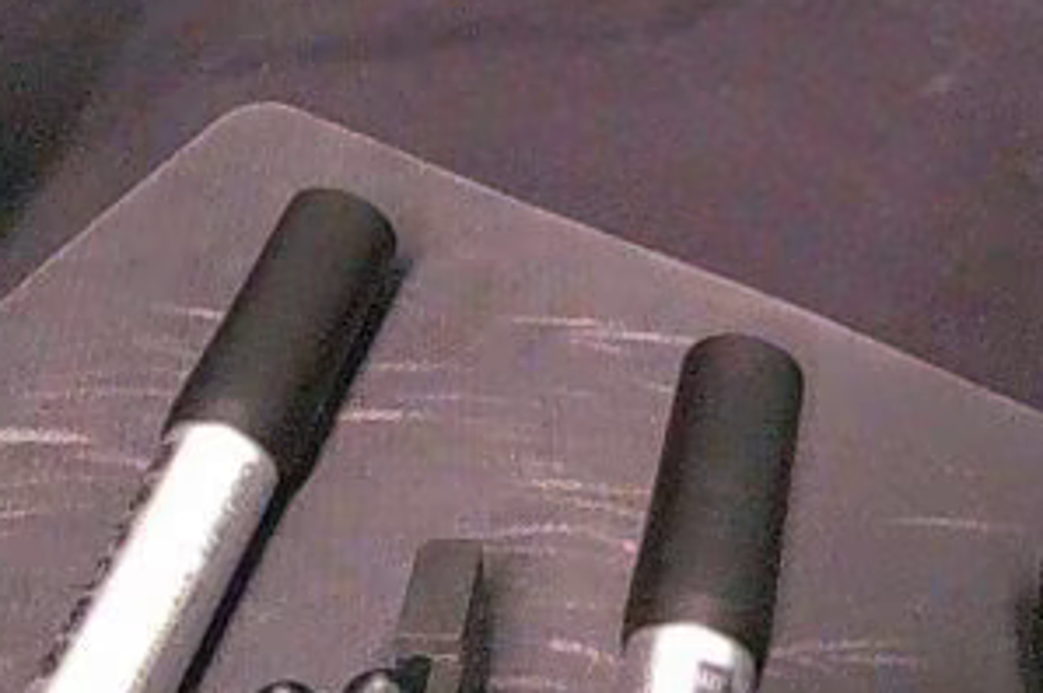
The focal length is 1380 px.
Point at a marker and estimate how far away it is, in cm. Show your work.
Position in the image: (243, 435)
Endpoints: (96, 581), (201, 637)
Size in the image = sqrt((201 - 96)^2 + (637 - 581)^2) = 119 px
True size: about 1.5 cm
Distance from the camera = focal length * true size / size in the image = 1380 * 1.5 / 119 = 17.4 cm
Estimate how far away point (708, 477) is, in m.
0.189
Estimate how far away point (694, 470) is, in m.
0.190
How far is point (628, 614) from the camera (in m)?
0.179
